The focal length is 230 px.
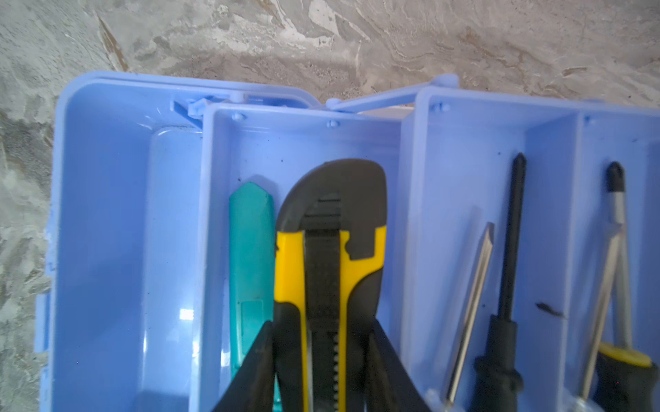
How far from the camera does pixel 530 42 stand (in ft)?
0.693

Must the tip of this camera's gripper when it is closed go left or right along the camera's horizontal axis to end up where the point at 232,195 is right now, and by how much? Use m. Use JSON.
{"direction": "left", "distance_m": 0.042}

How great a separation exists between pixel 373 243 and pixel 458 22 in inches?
9.50

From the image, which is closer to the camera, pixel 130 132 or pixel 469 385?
pixel 469 385

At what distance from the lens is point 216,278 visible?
0.373 feet

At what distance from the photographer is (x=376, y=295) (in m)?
0.079

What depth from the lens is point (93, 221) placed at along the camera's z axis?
0.143m

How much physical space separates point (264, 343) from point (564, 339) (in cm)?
10.9

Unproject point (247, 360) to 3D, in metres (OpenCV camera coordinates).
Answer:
(-0.019, 0.043, 0.067)

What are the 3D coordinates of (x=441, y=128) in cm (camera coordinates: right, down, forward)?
(5.3, -2.9, 9.6)

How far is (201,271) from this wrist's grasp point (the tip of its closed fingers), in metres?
0.054

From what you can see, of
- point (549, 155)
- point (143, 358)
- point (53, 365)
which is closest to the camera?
point (549, 155)

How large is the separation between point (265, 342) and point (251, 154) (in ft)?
0.284

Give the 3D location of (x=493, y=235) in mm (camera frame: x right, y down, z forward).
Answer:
(76, 13, 97)

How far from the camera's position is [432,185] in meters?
0.097

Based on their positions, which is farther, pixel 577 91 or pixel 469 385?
pixel 577 91

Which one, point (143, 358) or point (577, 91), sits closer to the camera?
point (143, 358)

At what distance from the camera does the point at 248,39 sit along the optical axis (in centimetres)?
20.4

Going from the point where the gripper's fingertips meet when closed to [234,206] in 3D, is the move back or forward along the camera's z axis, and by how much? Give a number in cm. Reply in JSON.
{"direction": "forward", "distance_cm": 2.5}

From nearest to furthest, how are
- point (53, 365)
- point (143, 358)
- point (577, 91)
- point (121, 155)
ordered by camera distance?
point (53, 365) < point (121, 155) < point (143, 358) < point (577, 91)

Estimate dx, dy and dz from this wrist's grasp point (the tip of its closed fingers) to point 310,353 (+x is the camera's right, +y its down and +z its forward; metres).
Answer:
(0.000, -0.005, -0.021)

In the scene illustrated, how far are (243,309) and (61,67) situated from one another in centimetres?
25.8

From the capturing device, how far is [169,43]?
0.663 feet

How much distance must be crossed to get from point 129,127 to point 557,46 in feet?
1.211

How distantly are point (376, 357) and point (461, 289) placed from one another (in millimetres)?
54

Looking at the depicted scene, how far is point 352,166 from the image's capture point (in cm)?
7.2

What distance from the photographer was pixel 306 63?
0.675ft
